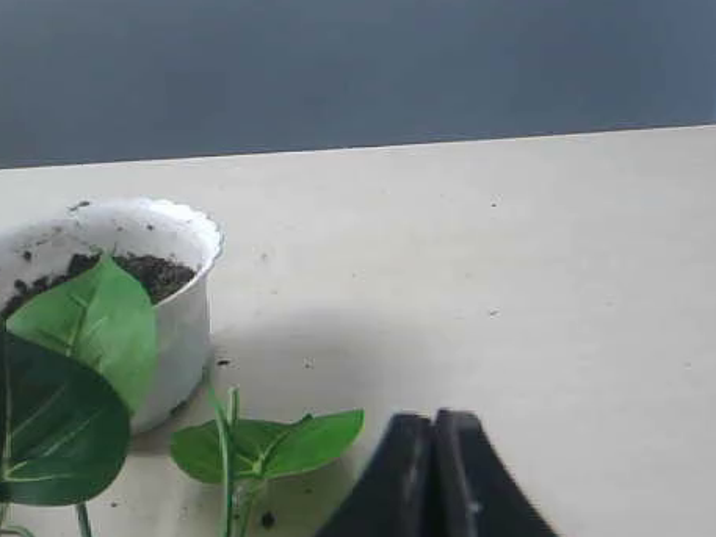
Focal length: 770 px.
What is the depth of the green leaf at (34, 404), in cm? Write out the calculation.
Physical size ≈ 5.1 cm
Edge pixels: (34, 345), (34, 503)
Apparent size = 503 - 345 = 158 px
Depth = focal length · physical size / apparent size = 770 · 5.1 / 158 = 24.9 cm
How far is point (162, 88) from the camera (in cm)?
95.4
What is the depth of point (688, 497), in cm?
33.9
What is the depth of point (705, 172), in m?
0.603
